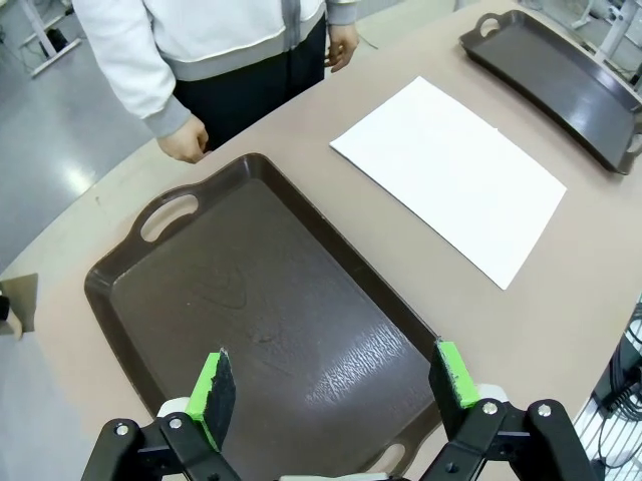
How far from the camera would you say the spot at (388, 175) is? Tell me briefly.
46.0 cm, roughly.
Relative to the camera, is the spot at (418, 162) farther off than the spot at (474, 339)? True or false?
True.
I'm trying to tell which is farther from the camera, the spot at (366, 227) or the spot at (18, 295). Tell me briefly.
The spot at (18, 295), by depth.
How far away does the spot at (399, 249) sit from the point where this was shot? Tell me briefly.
Close to 42.1 cm.
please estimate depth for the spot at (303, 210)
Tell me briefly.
Around 42.2 cm.
